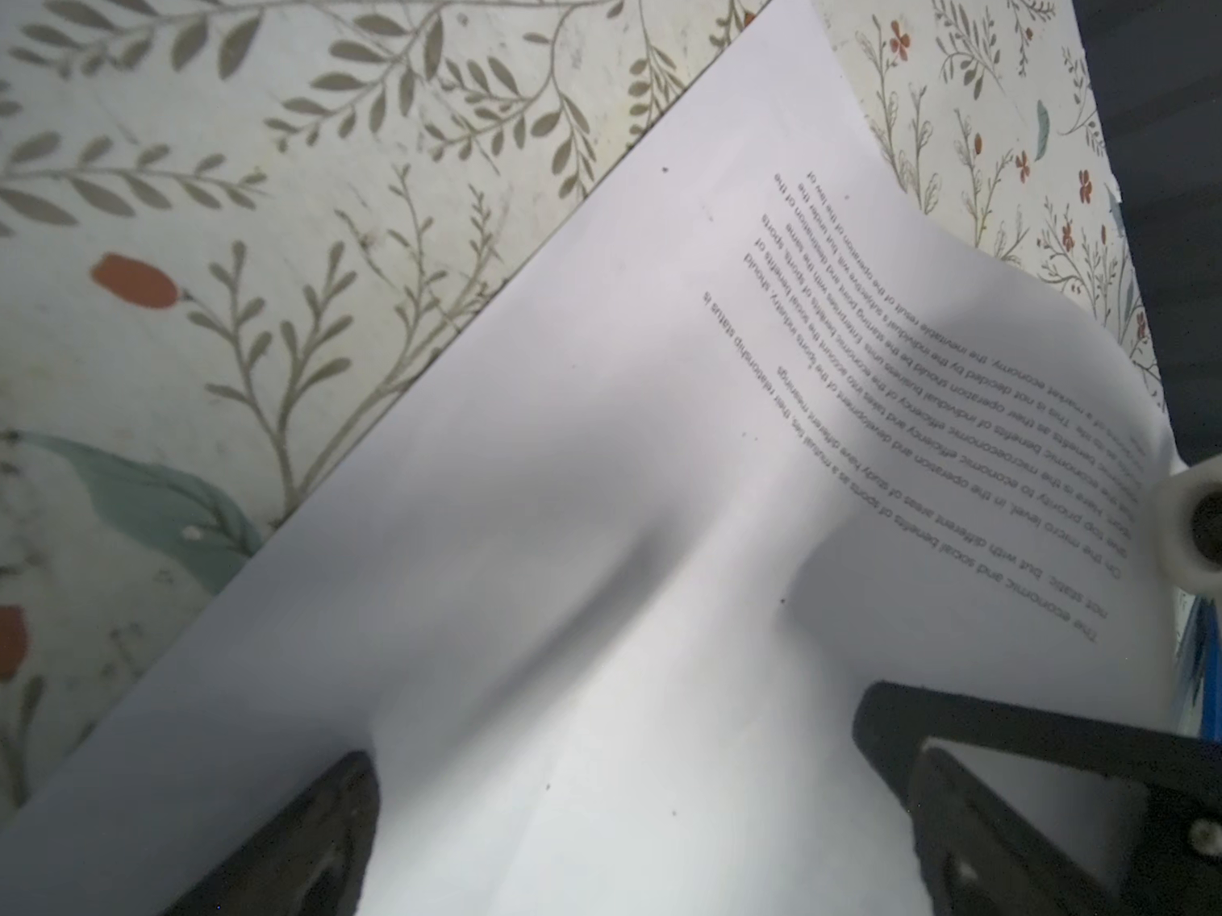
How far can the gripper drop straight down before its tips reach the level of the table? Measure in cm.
2.9 centimetres
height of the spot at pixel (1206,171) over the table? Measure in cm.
2.0 centimetres
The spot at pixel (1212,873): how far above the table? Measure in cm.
7.8 centimetres
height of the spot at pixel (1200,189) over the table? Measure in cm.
1.6 centimetres
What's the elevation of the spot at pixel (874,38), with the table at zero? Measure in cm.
0.0 centimetres
